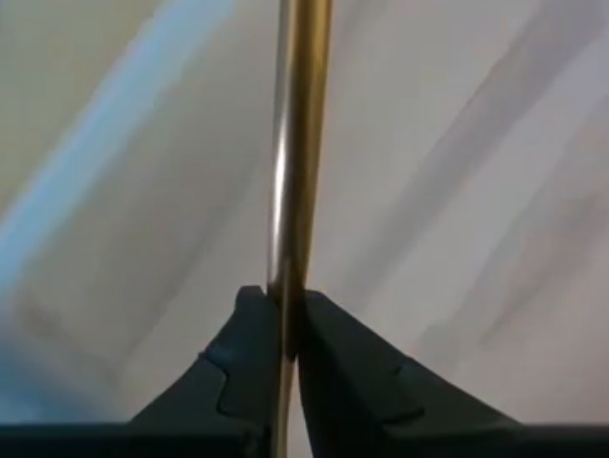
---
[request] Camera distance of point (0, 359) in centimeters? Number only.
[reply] 20.5
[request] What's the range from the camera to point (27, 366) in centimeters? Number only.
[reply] 21.2
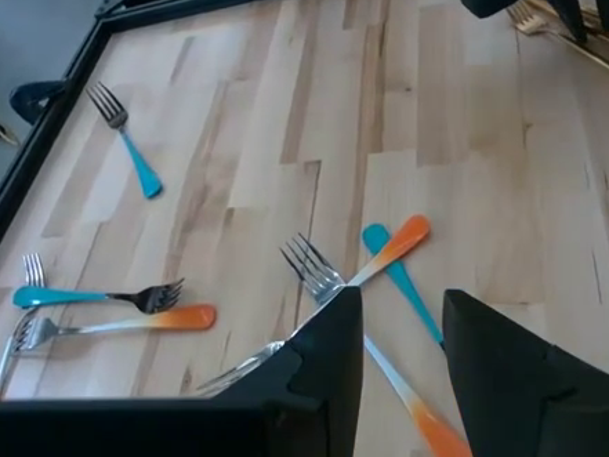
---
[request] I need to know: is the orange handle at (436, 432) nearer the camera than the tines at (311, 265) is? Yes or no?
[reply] Yes.
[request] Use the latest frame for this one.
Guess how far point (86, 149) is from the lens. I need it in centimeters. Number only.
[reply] 55.4
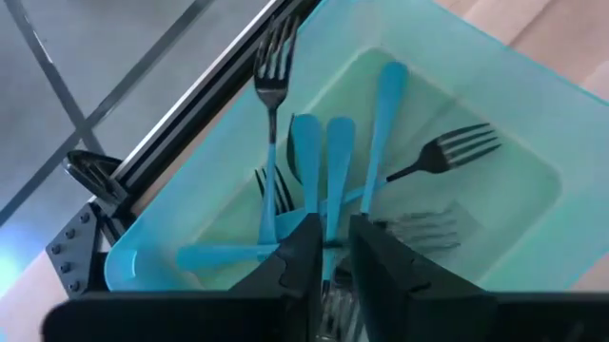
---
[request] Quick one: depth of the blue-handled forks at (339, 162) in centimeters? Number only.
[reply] 21.6
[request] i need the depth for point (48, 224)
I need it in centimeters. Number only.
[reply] 151.3
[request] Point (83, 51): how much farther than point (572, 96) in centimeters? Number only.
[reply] 140.6
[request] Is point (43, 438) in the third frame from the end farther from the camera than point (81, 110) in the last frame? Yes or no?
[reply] No.
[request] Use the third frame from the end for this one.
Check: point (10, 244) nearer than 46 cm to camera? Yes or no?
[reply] Yes.
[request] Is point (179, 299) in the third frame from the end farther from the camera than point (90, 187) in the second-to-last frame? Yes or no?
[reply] No.
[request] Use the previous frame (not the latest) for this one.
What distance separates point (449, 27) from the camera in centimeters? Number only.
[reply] 44.1
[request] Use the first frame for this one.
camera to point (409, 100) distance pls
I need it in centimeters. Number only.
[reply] 20.9
